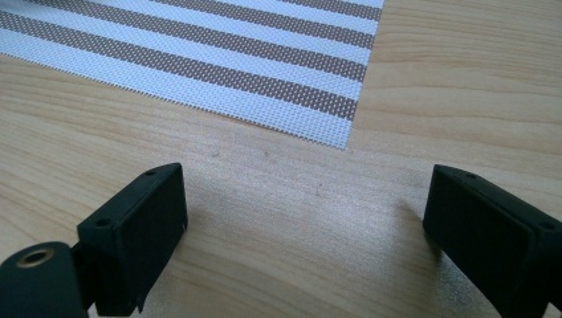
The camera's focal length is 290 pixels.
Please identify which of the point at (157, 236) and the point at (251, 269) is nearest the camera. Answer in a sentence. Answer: Of the point at (157, 236) and the point at (251, 269), the shallower in depth is the point at (157, 236).
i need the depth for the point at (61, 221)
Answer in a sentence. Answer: From the lens, the point at (61, 221) is about 103 millimeters away.
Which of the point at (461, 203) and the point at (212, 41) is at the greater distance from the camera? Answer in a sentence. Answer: In terms of distance to the camera, between the point at (461, 203) and the point at (212, 41) the larger belongs to the point at (212, 41).
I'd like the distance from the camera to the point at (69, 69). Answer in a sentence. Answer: The camera's distance to the point at (69, 69) comes out to 137 millimeters.
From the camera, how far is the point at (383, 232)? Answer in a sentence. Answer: The distance from the camera to the point at (383, 232) is 101 millimeters.
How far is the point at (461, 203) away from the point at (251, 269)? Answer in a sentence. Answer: The straight-line distance between the point at (461, 203) and the point at (251, 269) is 66 millimeters.
